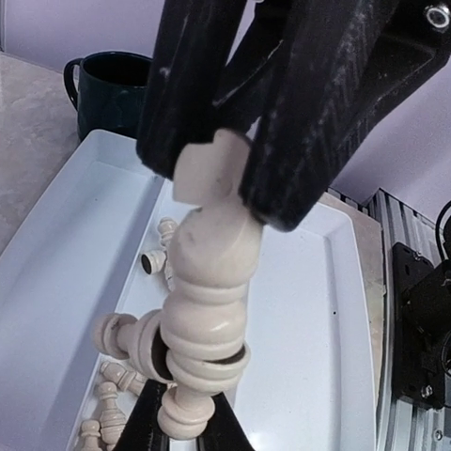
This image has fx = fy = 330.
- need to line the fingers up with the white tray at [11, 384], which way, left or right?
- left
- quick check: the black mug left or right of the tool tip
- left
- How far past the fingertips, in the pointing direction, is the white tray? Measure in mm.
- 48 mm
- What's the remaining forward stroke to the black mug? Measure in mm.
- 237 mm
- Report the white tray's offset above or below the gripper's aim line in the gripper's own frame. Measure in mm.
- 74 mm down
